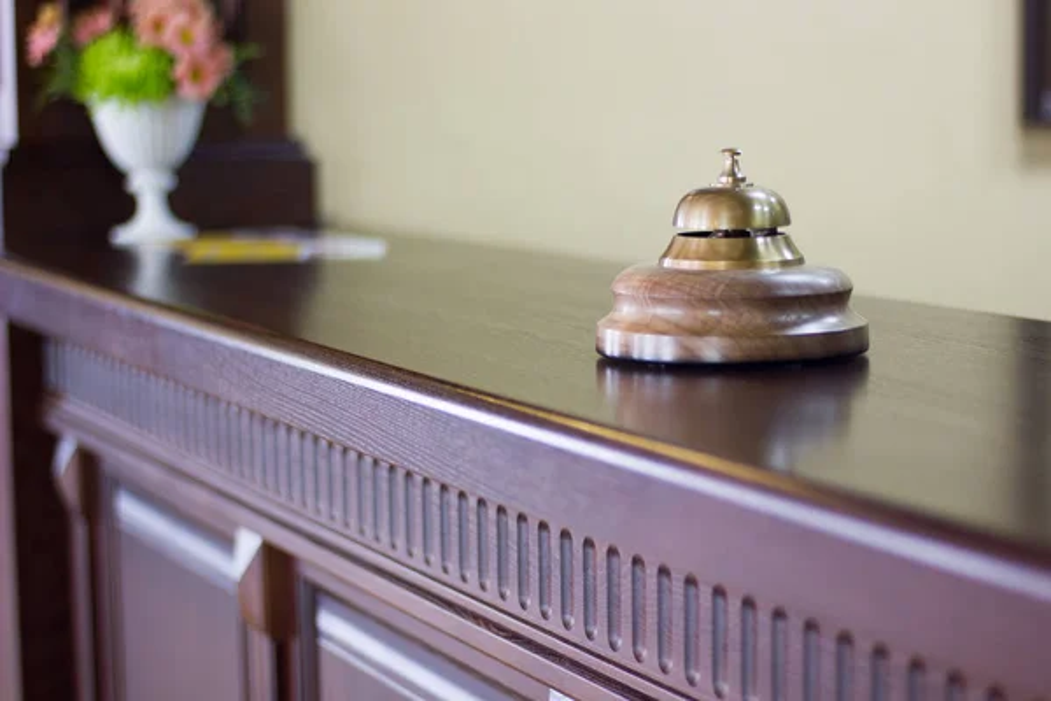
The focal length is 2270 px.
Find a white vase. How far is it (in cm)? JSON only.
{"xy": [149, 162], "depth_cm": 227.0}
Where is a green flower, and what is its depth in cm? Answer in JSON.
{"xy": [123, 70], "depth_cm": 222.7}
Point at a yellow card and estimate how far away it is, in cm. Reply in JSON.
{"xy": [240, 251], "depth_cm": 207.9}
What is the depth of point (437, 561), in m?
1.428
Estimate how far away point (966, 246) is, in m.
1.688
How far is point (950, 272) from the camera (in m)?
1.703
